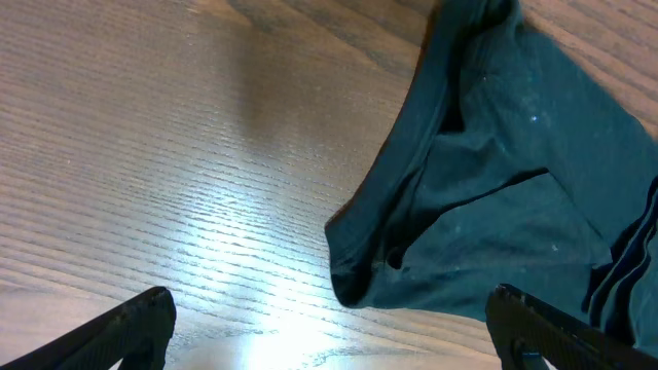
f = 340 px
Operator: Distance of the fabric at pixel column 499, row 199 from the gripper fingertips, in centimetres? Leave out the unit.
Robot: 17.5
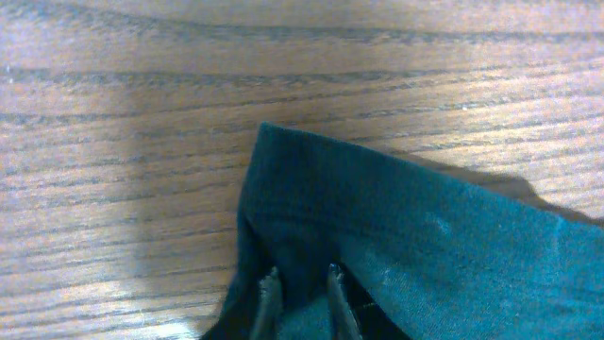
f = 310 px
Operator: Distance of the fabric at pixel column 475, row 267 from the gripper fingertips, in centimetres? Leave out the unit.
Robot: 5.7
